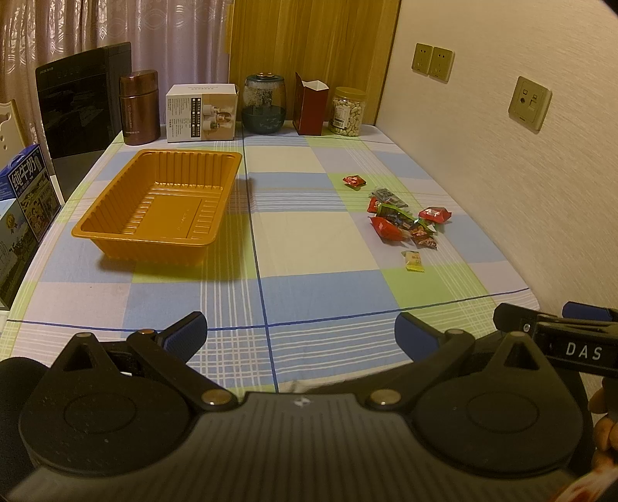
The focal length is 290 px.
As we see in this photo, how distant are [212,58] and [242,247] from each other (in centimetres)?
144.5

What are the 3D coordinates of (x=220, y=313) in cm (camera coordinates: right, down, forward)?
(-9.5, 8.3, 32.9)

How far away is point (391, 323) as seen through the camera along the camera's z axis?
34.3cm

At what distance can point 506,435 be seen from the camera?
3.8 centimetres

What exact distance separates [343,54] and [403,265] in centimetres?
70.6

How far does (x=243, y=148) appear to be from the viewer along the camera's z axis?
27.14 inches

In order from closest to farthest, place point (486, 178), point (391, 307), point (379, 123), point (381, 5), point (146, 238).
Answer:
point (146, 238) → point (391, 307) → point (486, 178) → point (381, 5) → point (379, 123)

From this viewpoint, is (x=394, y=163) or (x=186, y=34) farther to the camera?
(x=186, y=34)

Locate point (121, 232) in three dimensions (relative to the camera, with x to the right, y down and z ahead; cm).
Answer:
(-29.3, -1.9, 40.8)

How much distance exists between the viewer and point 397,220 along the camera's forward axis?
0.482m

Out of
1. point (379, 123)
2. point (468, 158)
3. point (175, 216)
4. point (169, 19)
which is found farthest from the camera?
point (169, 19)

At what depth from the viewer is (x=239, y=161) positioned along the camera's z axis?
0.496 m

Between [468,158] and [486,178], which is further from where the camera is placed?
[468,158]

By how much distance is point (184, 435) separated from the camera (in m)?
0.046

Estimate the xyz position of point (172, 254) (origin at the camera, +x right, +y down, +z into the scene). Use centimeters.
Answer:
(-16.3, 1.3, 34.3)

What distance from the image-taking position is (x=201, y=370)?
10.66 inches

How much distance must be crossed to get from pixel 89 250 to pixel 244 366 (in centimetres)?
30.9

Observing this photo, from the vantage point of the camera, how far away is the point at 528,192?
0.406m

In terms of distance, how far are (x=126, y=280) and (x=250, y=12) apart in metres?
0.761

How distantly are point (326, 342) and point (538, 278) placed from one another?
41.7 cm

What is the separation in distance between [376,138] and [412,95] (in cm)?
18.7

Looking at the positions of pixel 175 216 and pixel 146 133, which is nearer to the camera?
pixel 175 216

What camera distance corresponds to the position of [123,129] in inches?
24.74
